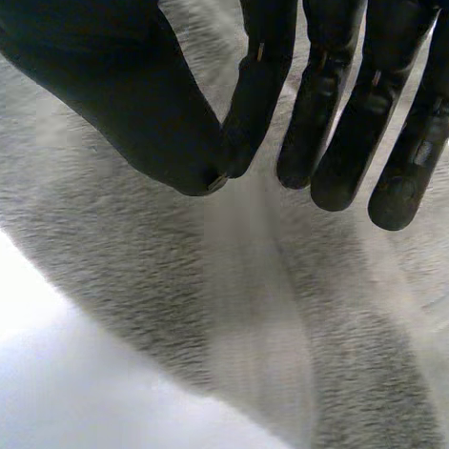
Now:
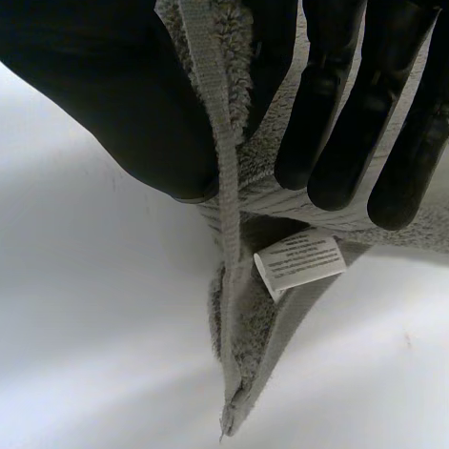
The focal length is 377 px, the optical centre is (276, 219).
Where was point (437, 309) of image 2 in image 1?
out of view
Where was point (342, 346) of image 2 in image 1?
out of view
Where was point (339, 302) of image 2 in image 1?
out of view
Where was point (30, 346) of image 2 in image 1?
out of view
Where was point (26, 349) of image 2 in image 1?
out of view
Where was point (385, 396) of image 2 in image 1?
out of view
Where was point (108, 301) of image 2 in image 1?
out of view
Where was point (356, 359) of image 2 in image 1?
out of view
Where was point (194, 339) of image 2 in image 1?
out of view
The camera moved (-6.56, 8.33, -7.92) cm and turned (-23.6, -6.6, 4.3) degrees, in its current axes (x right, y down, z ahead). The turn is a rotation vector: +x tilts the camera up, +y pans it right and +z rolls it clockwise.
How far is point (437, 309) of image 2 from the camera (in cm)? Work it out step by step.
Same point in image 1: out of view, so can't triangulate
Estimated depth ≈ 23.1 cm
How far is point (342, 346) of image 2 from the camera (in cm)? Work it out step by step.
Same point in image 1: out of view, so can't triangulate
Estimated depth ≈ 20.7 cm
